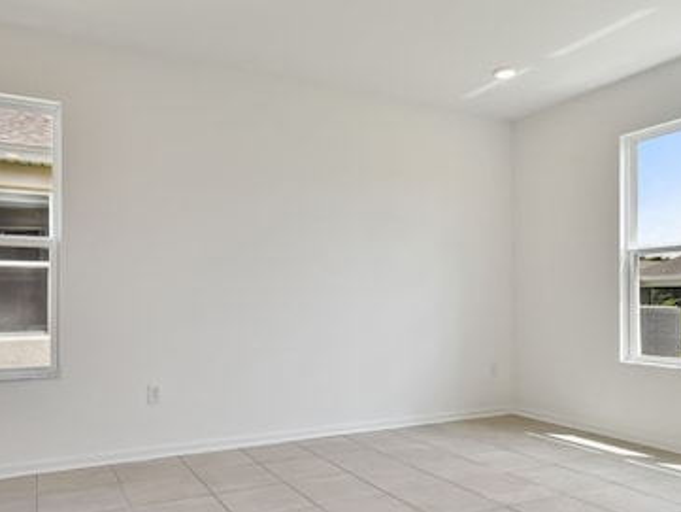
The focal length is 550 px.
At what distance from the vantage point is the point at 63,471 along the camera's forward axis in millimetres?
3224

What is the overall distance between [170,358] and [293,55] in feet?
7.28

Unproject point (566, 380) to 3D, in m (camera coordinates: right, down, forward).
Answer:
(1.90, 1.06, 4.69)

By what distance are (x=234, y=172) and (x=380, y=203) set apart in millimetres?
1262

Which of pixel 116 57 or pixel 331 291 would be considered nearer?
pixel 116 57

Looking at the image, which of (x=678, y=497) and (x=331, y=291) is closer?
(x=678, y=497)

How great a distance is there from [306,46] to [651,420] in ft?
11.7

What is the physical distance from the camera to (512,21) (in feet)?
11.4

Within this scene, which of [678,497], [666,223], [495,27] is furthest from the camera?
[666,223]

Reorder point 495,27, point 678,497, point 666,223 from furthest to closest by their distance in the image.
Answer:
point 666,223 > point 495,27 > point 678,497

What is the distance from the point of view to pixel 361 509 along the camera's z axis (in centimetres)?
274

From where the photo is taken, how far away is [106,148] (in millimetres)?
3545

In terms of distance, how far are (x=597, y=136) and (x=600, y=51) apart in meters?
0.87

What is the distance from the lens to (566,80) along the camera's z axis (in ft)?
14.3

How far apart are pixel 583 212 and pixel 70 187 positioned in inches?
152

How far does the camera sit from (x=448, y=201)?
16.3ft

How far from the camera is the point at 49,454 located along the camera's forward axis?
3.24 metres

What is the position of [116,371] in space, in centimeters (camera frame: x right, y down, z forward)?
(-146, 75, 346)

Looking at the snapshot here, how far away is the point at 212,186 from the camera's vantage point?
153 inches

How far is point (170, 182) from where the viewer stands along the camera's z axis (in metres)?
3.74

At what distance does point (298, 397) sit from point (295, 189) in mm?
1574

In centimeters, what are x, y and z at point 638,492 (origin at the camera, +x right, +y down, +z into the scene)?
(165, 131, 306)

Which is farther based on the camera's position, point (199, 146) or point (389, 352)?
point (389, 352)
